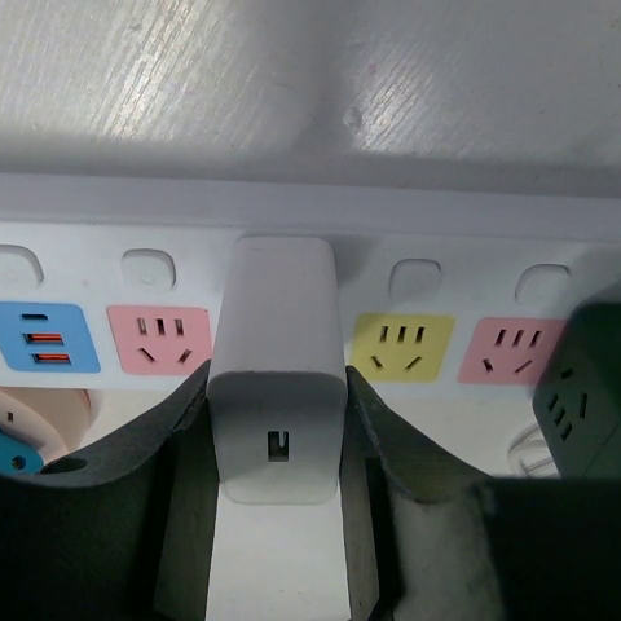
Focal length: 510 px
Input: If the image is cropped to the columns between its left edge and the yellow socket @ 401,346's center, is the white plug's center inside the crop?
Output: yes
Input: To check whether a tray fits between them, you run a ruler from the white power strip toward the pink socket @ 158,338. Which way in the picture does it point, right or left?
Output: left
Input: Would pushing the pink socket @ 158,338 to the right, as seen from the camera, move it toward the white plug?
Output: yes
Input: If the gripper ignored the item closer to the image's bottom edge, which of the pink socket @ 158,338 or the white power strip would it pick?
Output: the white power strip
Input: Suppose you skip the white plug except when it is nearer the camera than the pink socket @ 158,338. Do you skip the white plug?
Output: no
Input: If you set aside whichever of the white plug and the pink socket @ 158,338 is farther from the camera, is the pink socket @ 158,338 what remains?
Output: no
